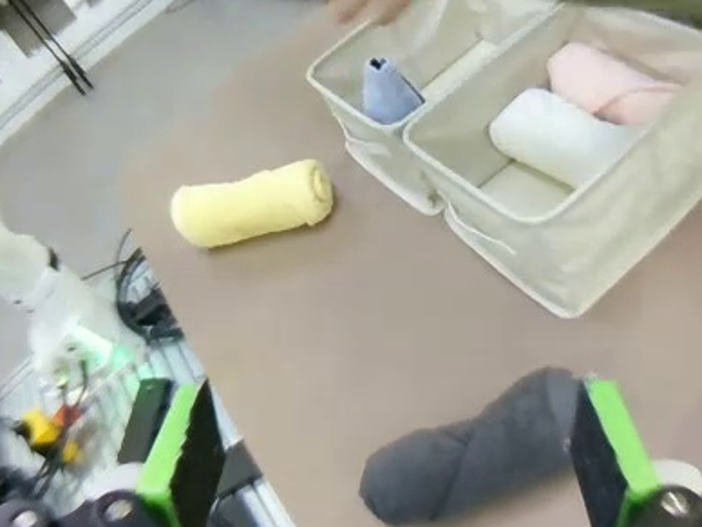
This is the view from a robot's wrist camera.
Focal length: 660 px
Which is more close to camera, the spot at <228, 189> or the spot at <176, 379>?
the spot at <228, 189>
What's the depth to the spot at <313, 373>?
0.713 m
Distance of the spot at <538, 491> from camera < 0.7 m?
yes
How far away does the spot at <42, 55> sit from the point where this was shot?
3.960 m
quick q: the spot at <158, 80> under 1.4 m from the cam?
no
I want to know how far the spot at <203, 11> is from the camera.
3.843 m
